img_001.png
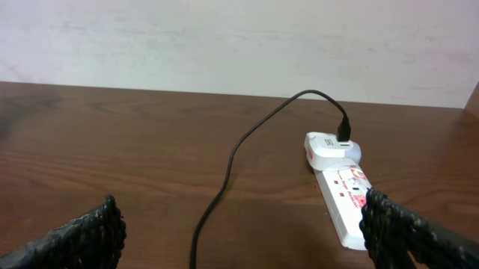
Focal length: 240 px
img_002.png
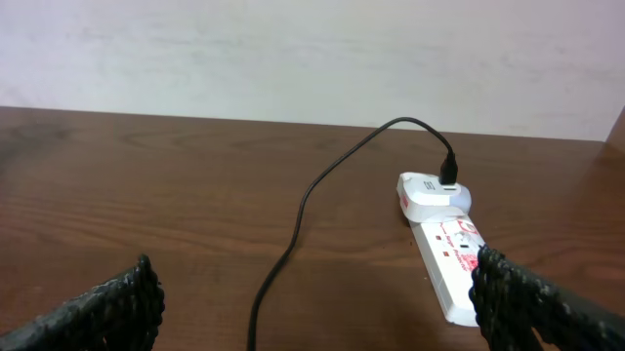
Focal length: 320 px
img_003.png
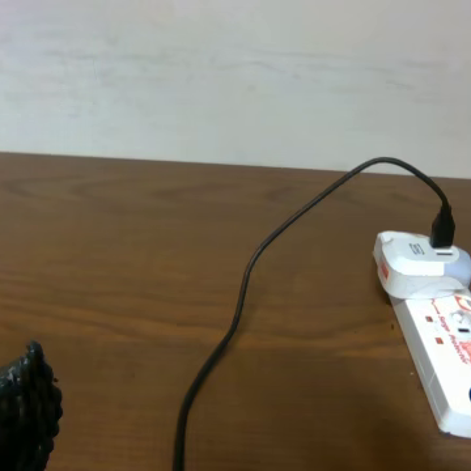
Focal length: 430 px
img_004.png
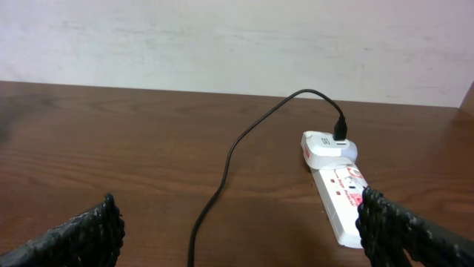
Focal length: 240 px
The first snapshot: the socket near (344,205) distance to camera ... 0.285 m.
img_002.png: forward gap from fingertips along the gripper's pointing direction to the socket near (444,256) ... 0.168 m.
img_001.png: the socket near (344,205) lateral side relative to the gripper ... Right.
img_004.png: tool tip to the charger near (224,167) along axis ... 0.237 m.
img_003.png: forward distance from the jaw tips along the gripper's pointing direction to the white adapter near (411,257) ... 0.229 m.
